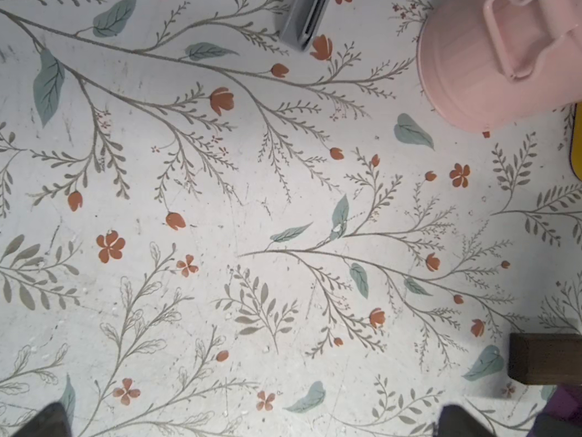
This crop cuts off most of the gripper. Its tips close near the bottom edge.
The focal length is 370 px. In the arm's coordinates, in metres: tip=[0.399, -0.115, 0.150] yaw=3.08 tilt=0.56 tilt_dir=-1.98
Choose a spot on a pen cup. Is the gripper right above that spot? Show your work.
Pen cup: at (529, 42)
Where the gripper would land: (209, 315)
Gap right in the image ≈ 0.144 m
Gap up in the image ≈ 0.131 m
Image right, in the arm's axes = (cos(yaw), sin(yaw)) = (cos(3.08), sin(3.08)) = (-0.998, 0.062)
Image up, in the arm's axes = (-sin(yaw), cos(yaw)) = (-0.062, -0.998)
Move = gap right × image right + gap up × image up = 0.144 × (-0.998, 0.062) + 0.131 × (-0.062, -0.998) = (-0.152, -0.122) m
Goal = tip + move = (0.399, -0.115) + (-0.152, -0.122) = (0.247, -0.237) m
Length of the move = √((-0.152)² + (-0.122)²) = 0.195 m
Lined up (within 0.02 m)? 0.195 ≥ 0.02, so no
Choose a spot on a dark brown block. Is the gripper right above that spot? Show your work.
Dark brown block: at (555, 359)
Where the gripper would land: (209, 315)
Gap right in the image ≈ 0.236 m
Gap up in the image ≈ -0.036 m
Image right, in the arm's axes = (cos(yaw), sin(yaw)) = (cos(3.08), sin(3.08)) = (-0.998, 0.062)
Image up, in the arm's axes = (-sin(yaw), cos(yaw)) = (-0.062, -0.998)
Move = gap right × image right + gap up × image up = 0.236 × (-0.998, 0.062) + (-0.036) × (-0.062, -0.998) = (-0.233, 0.051) m
Goal = tip + move = (0.399, -0.115) + (-0.233, 0.051) = (0.166, -0.064) m
Length of the move = √((-0.233)² + 0.051²) = 0.239 m
Lined up (within 0.02 m)? 0.239 ≥ 0.02, so no
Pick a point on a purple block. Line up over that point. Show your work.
Purple block: at (581, 405)
Where the gripper would land: (209, 315)
Gap right in the image ≈ 0.194 m
Gap up in the image ≈ -0.041 m
Image right, in the arm's axes = (cos(yaw), sin(yaw)) = (cos(3.08), sin(3.08)) = (-0.998, 0.062)
Image up, in the arm's axes = (-sin(yaw), cos(yaw)) = (-0.062, -0.998)
Move = gap right × image right + gap up × image up = 0.194 × (-0.998, 0.062) + (-0.041) × (-0.062, -0.998) = (-0.191, 0.053) m
Goal = tip + move = (0.399, -0.115) + (-0.191, 0.053) = (0.208, -0.062) m
Length of the move = √((-0.191)² + 0.053²) = 0.198 m
Lined up before moving (within 0.02 m)? 0.198 ≥ 0.02, so no
